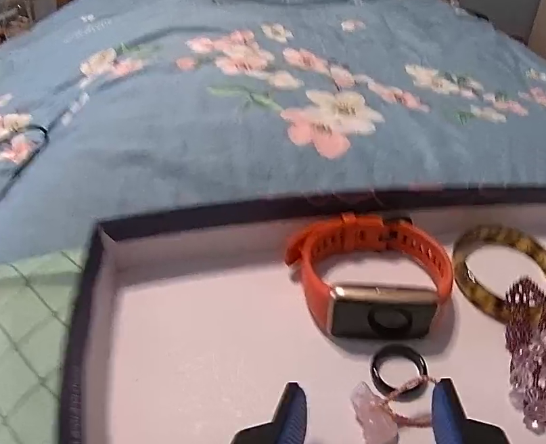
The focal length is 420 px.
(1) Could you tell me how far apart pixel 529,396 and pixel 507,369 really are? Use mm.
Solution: 18
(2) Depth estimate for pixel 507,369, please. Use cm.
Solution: 14.5
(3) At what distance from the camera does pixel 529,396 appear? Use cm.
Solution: 12.9
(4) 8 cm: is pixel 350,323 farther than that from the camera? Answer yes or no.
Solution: yes
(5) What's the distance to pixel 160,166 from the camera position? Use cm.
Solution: 37.2
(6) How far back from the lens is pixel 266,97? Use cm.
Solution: 45.4
